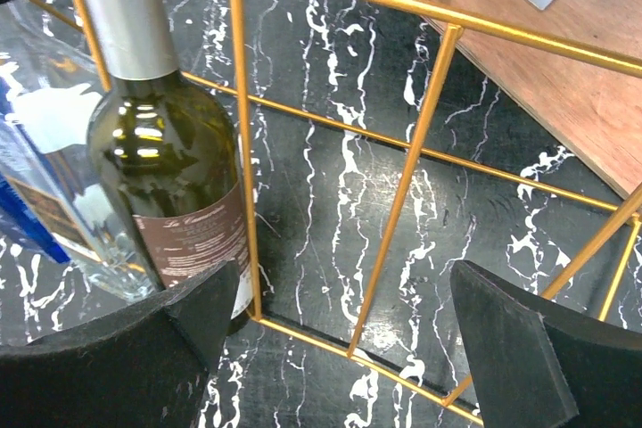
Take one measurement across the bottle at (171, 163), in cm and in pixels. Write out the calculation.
Actual size ≈ 6.6 cm
Endpoints: (98, 171), (237, 156)
Size in pixels = √((237 - 98)² + (171 - 156)²) = 140 px
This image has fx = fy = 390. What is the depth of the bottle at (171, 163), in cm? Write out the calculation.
Distance = focal length · actual size / size in pixels = 390 · 6.6 / 140 = 18.4 cm
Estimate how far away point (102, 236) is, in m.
0.266
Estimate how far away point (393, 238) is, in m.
0.335
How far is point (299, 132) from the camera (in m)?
0.352
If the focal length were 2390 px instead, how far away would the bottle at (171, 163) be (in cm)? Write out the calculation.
Distance = focal length · actual size / size in pixels = 2390 · 6.6 / 140 = 112.7 cm
